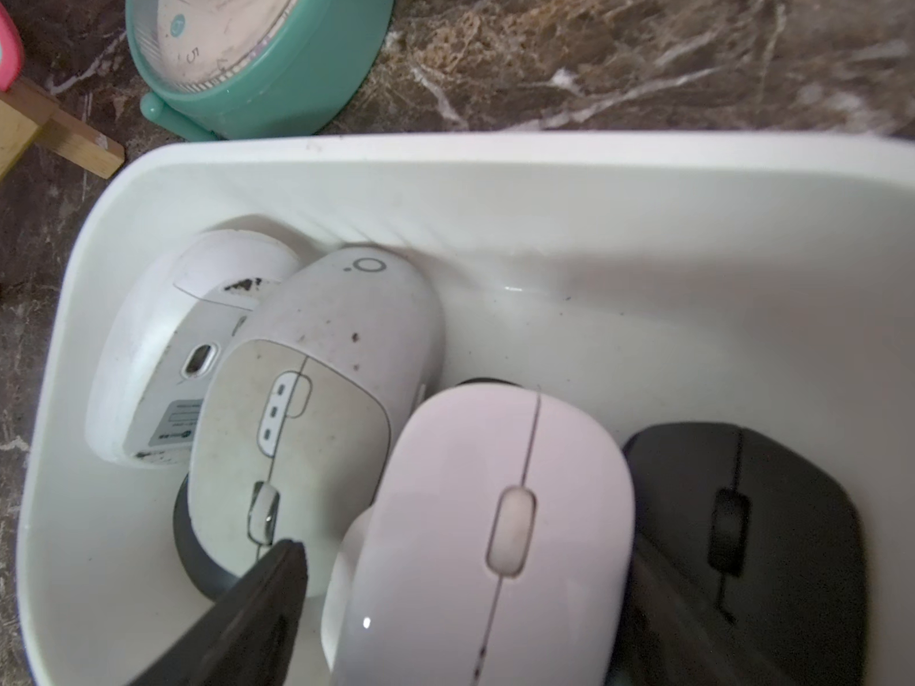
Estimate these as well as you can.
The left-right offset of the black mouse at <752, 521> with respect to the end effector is 0.069 meters to the right.
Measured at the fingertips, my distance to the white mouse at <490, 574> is 0.019 meters.
